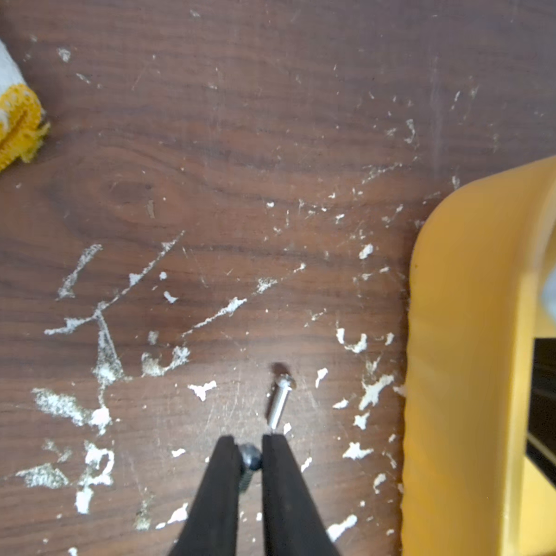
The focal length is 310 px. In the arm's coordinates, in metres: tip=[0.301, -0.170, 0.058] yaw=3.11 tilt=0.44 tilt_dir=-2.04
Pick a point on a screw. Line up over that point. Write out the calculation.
Screw: pixel (252, 458)
Going straight down, the gripper lands at: (224, 385)
Offset right in the picture ≈ 0.001 m
Offset up in the picture ≈ 0.001 m
Picture right, in the arm's axes = (cos(yaw), sin(yaw)) = (cos(3.11), sin(3.11)) = (-1.000, 0.032)
Picture up, in the arm's axes = (-sin(yaw), cos(yaw)) = (-0.032, -1.000)
Move = offset right · picture right + offset up · picture up = 0.001 · (-1.000, 0.032) + 0.001 · (-0.032, -1.000) = (-0.001, -0.001) m
New position = tip + move = (0.301, -0.170) + (-0.001, -0.001) = (0.300, -0.171) m
Length of the move = √((-0.001)² + (-0.001)²) = 0.001 m
Lined up before moving (within 0.02 m)? 0.001 < 0.02, so yes
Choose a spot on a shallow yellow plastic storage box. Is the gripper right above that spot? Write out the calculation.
Shallow yellow plastic storage box: pixel (480, 504)
Going straight down, the gripper lands at: (224, 385)
Offset right in the picture ≈ 0.076 m
Offset up in the picture ≈ -0.020 m
Picture right, in the arm's axes = (cos(yaw), sin(yaw)) = (cos(3.11), sin(3.11)) = (-1.000, 0.032)
Picture up, in the arm's axes = (-sin(yaw), cos(yaw)) = (-0.032, -1.000)
Move = offset right · picture right + offset up · picture up = 0.076 · (-1.000, 0.032) + (-0.020) · (-0.032, -1.000) = (-0.075, 0.022) m
New position = tip + move = (0.301, -0.170) + (-0.075, 0.022) = (0.226, -0.148) m
Length of the move = √((-0.075)² + 0.022²) = 0.078 m
Lined up (within 0.02 m)? 0.078 ≥ 0.02, so no
